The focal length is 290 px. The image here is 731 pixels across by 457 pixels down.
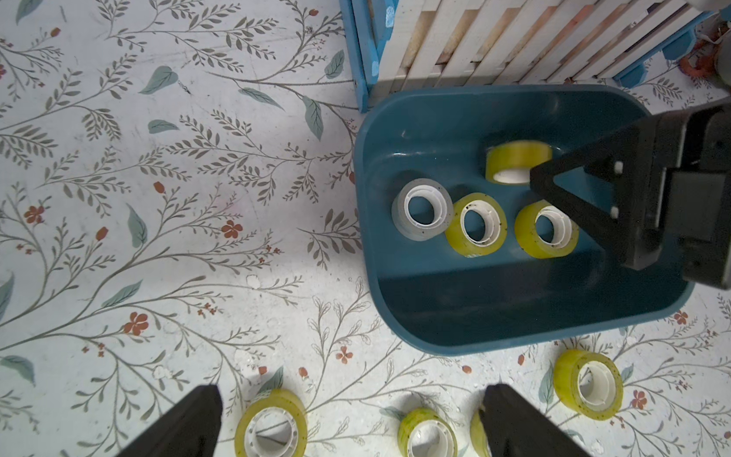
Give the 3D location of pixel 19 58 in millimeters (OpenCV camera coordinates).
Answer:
(-274, -126, 227)

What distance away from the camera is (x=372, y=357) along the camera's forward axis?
0.231 metres

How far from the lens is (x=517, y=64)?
0.268 metres

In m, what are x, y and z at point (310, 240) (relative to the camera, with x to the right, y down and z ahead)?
(-0.047, 0.010, 0.241)

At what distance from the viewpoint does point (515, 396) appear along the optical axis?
8.2cm

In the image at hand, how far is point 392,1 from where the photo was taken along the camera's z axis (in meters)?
0.179

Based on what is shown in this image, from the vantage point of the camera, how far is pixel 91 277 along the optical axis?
209 mm

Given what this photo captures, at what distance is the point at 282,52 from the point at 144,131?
0.431ft

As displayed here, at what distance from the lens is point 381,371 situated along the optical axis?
0.230 m

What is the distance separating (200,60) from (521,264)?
32.2cm

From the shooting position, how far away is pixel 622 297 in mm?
236

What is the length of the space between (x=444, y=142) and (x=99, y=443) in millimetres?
333

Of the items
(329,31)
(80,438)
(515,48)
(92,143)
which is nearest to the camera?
(80,438)

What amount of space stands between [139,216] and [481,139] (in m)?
0.290

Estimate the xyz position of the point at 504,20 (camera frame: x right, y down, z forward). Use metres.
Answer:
(0.104, -0.146, 0.224)

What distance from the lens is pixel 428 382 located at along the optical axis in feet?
0.764

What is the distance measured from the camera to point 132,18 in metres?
0.247

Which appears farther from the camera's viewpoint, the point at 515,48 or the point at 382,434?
the point at 515,48

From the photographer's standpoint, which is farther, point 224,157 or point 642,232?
point 224,157

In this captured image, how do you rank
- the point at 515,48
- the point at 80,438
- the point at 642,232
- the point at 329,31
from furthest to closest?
the point at 329,31, the point at 515,48, the point at 80,438, the point at 642,232

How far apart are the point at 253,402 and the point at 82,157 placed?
0.713ft

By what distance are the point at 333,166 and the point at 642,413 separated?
33.5 cm

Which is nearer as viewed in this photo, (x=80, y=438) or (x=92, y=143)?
(x=80, y=438)
